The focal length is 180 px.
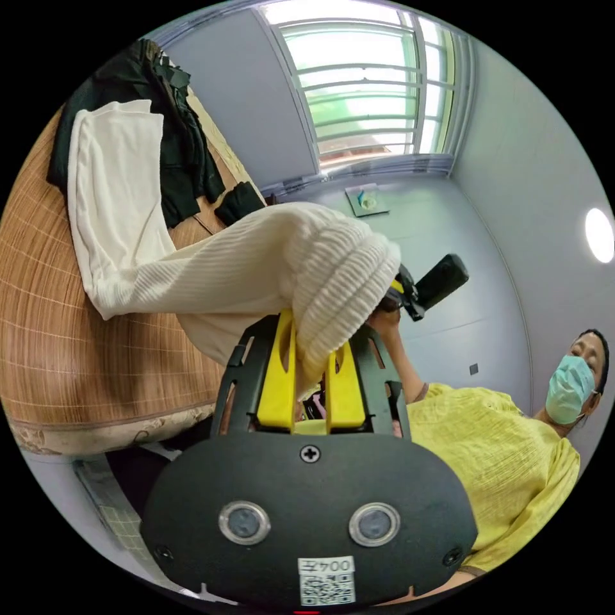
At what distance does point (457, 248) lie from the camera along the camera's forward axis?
1618 millimetres

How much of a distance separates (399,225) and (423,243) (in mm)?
357

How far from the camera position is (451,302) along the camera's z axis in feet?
5.081

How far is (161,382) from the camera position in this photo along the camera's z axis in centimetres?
29.5

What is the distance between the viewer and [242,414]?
62 mm

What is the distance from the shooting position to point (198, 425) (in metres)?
0.354

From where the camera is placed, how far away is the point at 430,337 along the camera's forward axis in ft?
5.065

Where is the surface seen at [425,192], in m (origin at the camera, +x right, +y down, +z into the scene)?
(1.591, -1.673, 1.840)

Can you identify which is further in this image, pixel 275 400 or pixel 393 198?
pixel 393 198

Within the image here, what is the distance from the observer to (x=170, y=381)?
0.320 meters

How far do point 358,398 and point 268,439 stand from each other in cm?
4.0

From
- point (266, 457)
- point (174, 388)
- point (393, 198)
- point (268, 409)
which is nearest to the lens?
point (266, 457)

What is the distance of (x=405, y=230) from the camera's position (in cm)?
183.1

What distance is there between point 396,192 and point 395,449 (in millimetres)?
2744

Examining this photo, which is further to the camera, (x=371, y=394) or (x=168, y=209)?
(x=168, y=209)

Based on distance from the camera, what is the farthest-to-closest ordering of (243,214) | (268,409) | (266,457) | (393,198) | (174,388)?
(393,198) > (243,214) > (174,388) > (268,409) > (266,457)

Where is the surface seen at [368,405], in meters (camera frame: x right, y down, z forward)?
(0.024, 0.037, 0.066)

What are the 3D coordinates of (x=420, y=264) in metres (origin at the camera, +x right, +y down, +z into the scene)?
(1.220, -0.546, 1.722)

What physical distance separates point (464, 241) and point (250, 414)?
2.630m

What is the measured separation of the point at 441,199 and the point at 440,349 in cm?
199.8

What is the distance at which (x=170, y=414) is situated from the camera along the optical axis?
286 millimetres

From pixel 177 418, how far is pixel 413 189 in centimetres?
306.2

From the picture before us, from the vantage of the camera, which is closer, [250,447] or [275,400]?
[250,447]
